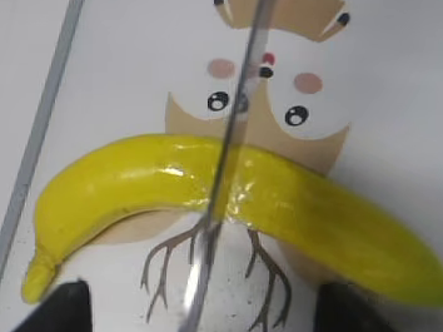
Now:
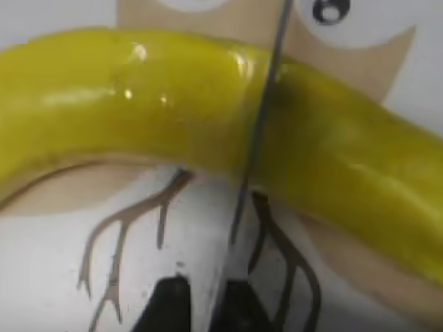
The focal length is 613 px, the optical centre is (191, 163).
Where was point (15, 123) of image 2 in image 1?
[107, 187]
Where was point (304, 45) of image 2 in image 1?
[279, 139]
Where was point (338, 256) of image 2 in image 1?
[301, 268]
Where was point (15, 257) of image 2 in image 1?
[103, 269]
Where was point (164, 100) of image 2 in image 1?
[189, 173]
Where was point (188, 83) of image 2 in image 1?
[203, 163]
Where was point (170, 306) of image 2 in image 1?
on the gripper
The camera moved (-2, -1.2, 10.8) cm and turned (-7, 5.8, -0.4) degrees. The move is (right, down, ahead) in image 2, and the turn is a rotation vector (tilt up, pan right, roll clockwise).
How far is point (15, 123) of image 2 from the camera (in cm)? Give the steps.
In image 1: (107, 187)
Lens distortion: small
Corrected for the turn = (107, 187) rotated by (7, -5.8, 0.4) degrees = (42, 111)
Parallax in x = 42 − 15 = 27 px
Pixels from centre = 42 − 191 = -149 px
Depth = (focal length × move right − pixels from centre × move ahead) ÷ parallax = (613 × (-2) − (-149) × 10.8) ÷ 27 = (-1226 − (-1609.2)) ÷ 27 = 383.2 ÷ 27 = 14.2 cm
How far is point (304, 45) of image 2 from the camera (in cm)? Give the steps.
In image 1: (279, 139)
Lens distortion: small
Corrected for the turn = (279, 139) rotated by (7, -5.8, 0.4) degrees = (217, 64)
Parallax in x = 217 − 304 = -87 px
Pixels from centre = 217 − 191 = 26 px
Depth = (focal length × move right − pixels from centre × move ahead) ÷ parallax = (613 × (-2) − 26 × 10.8) ÷ (-87) = (-1226 − 280.8) ÷ (-87) = -1506.8 ÷ (-87) = 17.3 cm
